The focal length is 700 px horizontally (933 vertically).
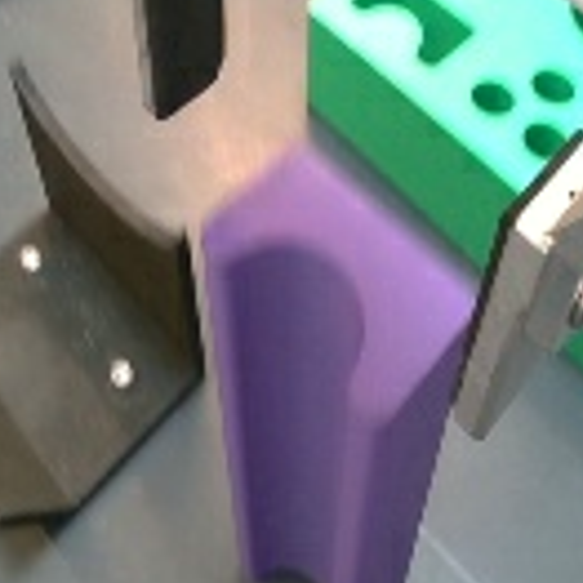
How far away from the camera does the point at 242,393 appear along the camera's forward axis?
20.1cm

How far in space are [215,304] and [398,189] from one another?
23.0 cm

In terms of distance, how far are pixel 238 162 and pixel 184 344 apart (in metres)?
0.11

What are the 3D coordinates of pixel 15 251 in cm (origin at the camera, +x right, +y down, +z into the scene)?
(-14.3, -1.6, 35.9)

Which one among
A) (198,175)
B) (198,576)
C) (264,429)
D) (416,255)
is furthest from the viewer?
(198,175)

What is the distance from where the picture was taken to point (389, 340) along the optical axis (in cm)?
15.4

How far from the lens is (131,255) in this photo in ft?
1.03

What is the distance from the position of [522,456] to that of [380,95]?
155 mm

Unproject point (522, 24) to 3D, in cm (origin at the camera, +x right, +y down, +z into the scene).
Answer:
(12.2, -10.6, 37.9)

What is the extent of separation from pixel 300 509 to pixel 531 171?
0.543 ft

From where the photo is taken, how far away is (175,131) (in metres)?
0.41

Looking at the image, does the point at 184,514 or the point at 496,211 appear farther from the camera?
the point at 496,211

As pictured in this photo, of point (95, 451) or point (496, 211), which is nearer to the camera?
point (95, 451)

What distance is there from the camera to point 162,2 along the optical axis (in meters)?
0.15

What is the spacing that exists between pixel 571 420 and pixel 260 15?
27.8 cm

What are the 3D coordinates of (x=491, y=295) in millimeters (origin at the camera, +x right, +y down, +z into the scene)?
(33, 1, 118)

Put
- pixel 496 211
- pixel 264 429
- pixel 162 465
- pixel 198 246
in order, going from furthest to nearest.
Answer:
1. pixel 198 246
2. pixel 496 211
3. pixel 162 465
4. pixel 264 429

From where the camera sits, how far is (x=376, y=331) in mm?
156

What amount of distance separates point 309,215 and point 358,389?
39 millimetres

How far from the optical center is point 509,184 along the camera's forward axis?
0.32 metres

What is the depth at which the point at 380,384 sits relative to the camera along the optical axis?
14.9 cm

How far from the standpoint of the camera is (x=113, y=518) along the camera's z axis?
29.5 cm
